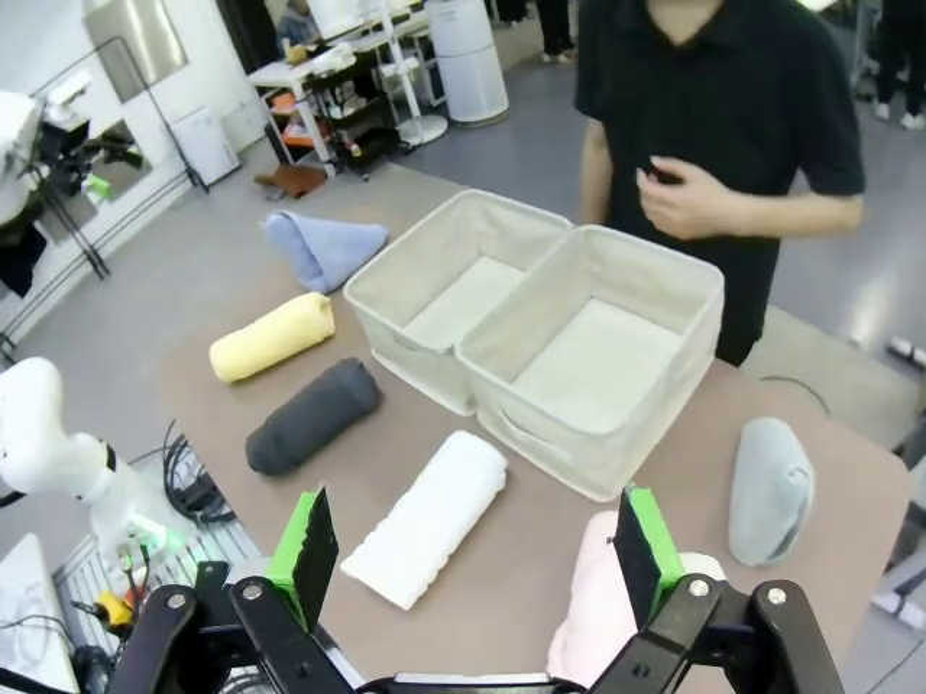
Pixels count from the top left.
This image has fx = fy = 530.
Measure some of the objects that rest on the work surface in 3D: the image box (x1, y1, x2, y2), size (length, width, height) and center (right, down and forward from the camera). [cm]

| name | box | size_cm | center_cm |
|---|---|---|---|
| blue folded towel | [729, 418, 816, 567] | [15.9, 7.0, 19.4] | [31.5, 11.7, 45.6] |
| white rolled towel | [340, 431, 506, 610] | [20.9, 7.7, 7.4] | [-3.1, 20.2, 57.1] |

